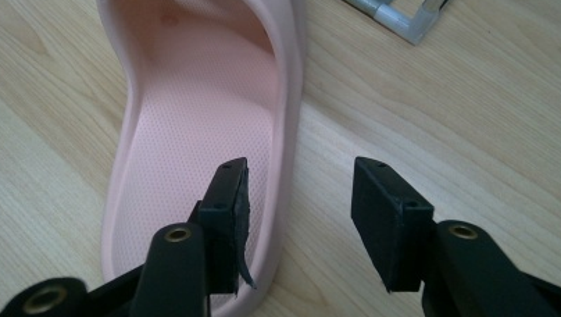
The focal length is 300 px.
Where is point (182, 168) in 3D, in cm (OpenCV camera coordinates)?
(-4.7, 0.5, 14.4)

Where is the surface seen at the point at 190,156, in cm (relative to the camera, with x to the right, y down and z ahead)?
(-4.4, -0.1, 14.7)

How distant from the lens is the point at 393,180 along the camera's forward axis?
0.09 meters

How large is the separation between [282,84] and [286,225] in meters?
0.07

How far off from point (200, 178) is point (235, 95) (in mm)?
51

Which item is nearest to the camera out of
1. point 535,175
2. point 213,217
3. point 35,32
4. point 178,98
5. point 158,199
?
point 213,217

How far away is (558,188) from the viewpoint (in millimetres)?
180

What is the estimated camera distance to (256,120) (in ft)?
0.51

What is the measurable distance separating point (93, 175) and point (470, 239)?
0.18m

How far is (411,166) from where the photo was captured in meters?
0.18

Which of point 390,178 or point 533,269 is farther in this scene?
point 533,269

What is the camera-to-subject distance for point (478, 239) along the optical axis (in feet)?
0.22

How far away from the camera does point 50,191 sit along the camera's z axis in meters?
0.17

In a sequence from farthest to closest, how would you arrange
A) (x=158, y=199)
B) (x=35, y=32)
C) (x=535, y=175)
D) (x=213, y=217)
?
(x=35, y=32) → (x=535, y=175) → (x=158, y=199) → (x=213, y=217)

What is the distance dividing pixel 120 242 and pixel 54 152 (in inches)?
3.39

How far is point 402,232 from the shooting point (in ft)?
0.24

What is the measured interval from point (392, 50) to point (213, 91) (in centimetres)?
12.8

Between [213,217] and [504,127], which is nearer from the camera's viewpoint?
[213,217]

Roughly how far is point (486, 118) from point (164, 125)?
7.70 inches

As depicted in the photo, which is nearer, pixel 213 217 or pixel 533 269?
pixel 213 217

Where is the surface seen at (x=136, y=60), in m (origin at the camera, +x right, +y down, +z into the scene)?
(-0.071, -0.049, 0.148)

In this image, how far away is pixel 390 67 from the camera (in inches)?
8.05

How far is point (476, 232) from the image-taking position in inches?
2.69
